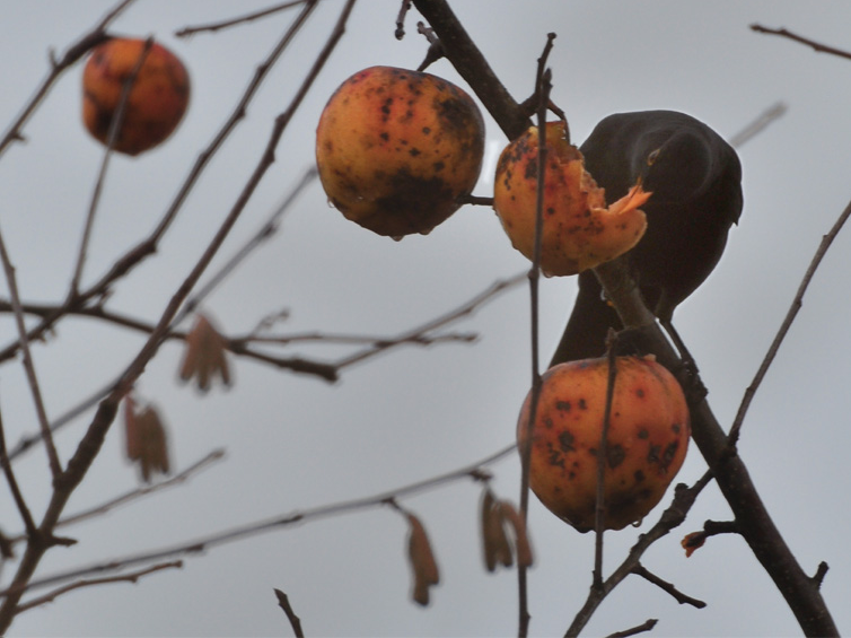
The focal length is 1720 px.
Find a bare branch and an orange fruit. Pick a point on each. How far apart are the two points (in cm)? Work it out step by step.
Bare branch: pixel (261, 525), depth ≈ 64.8 cm
Orange fruit: pixel (400, 150), depth ≈ 74.7 cm
Gap across the image ≈ 15.7 cm
Depth gap = 74.7 - 64.8 = 9.9 cm
Distance = √(gap across the image² + depth gap²) = √(15.7² + 9.9²) = 18.6 cm
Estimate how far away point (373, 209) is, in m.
0.768
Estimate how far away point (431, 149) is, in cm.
74.6
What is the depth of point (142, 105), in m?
1.010
